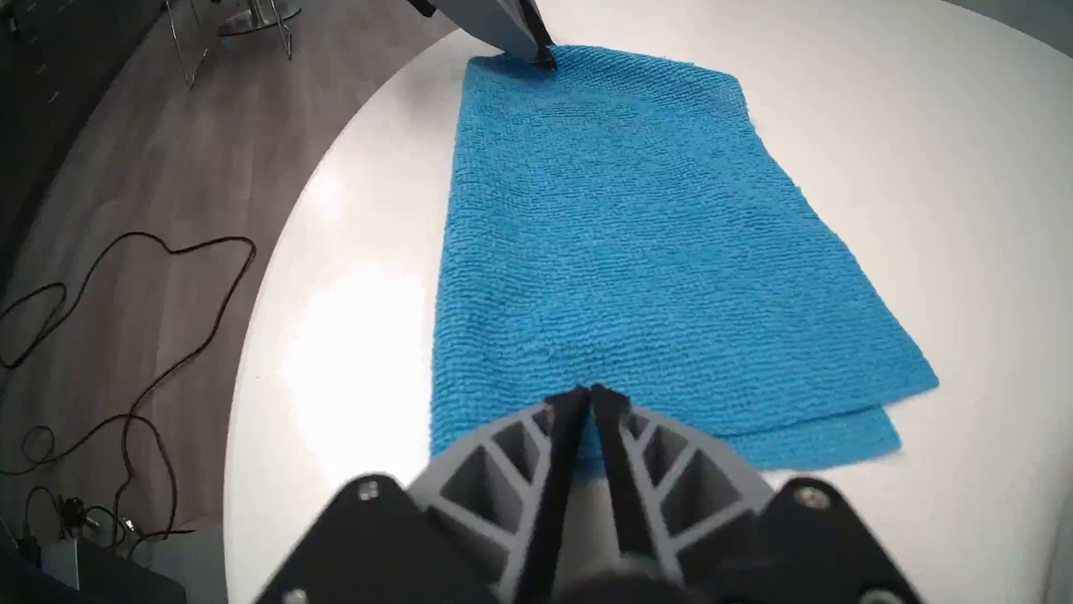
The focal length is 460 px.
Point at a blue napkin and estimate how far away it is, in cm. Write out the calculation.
Position in the image: (629, 244)
Edge pixels: (443, 247), (858, 265)
Size in the image = sqrt((858 - 443)^2 + (265 - 247)^2) = 415 px
Actual size: about 14.9 cm
Depth = focal length * actual size / size in the image = 460 * 14.9 / 415 = 16.5 cm
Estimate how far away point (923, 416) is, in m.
0.124
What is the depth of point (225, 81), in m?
2.018
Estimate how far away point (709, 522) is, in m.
0.068
